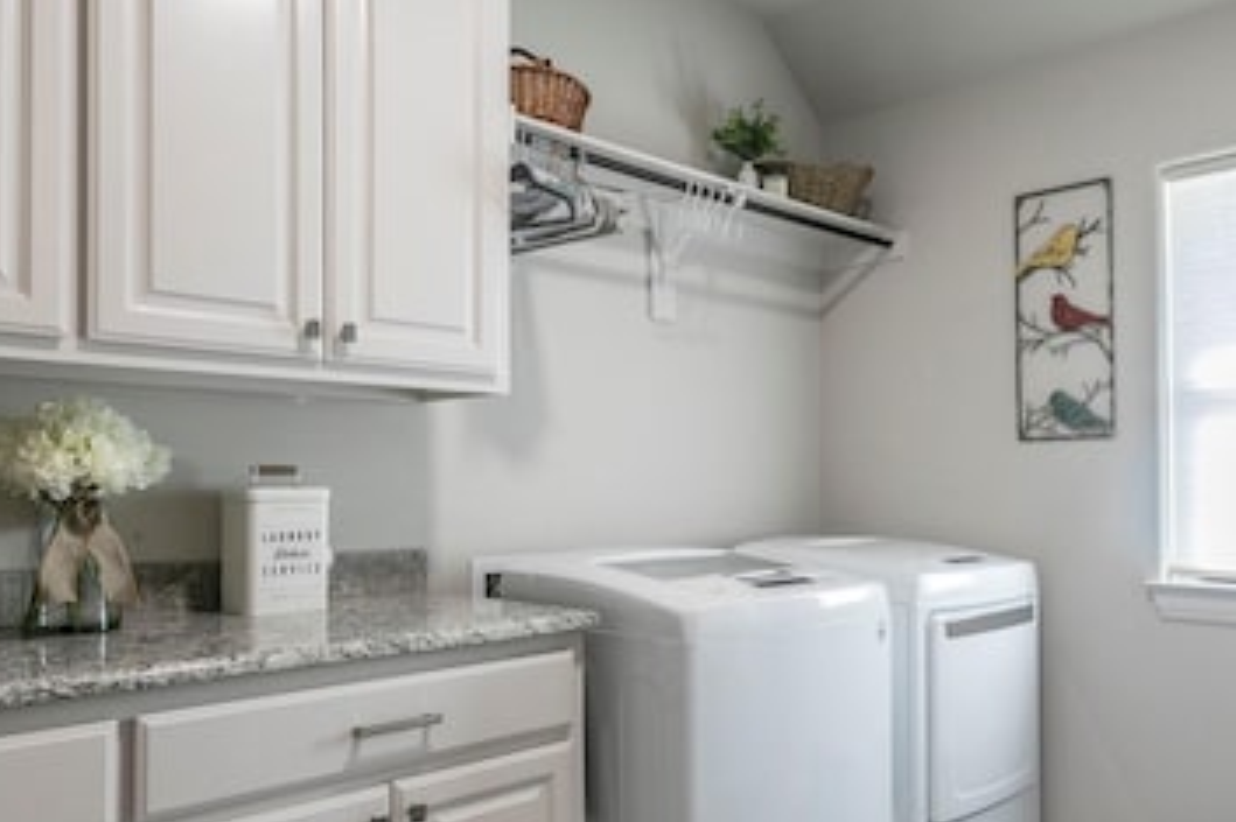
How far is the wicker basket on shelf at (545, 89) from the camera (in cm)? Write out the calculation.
Edges: (508, 73), (592, 101)
Actual size ≈ 19.9 cm
Size in pixels = √((592 − 508)² + (101 − 73)²) = 89 px
Focal length ≈ 1040 px
Depth = focal length × actual size ÷ size in pixels = 1040 × 19.9 ÷ 89 = 232.5 cm
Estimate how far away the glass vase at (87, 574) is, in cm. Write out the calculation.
Edges: (77, 500), (77, 633)
Actual size ≈ 22.1 cm
Size in pixels = 633 − 500 = 133 px
Depth = focal length × actual size ÷ size in pixels = 1040 × 22.1 ÷ 133 = 172.8 cm
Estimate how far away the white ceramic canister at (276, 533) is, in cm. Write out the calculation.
Edges: (276, 465), (276, 617)
Actual size ≈ 29.0 cm
Size in pixels = 617 − 465 = 152 px
Depth = focal length × actual size ÷ size in pixels = 1040 × 29.0 ÷ 152 = 198.4 cm
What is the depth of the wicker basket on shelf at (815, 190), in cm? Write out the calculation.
Edges: (753, 170), (873, 179)
Actual size ≈ 36.9 cm
Size in pixels = √((873 − 753)² + (179 − 170)²) = 120 px
Depth = focal length × actual size ÷ size in pixels = 1040 × 36.9 ÷ 120 = 319.8 cm
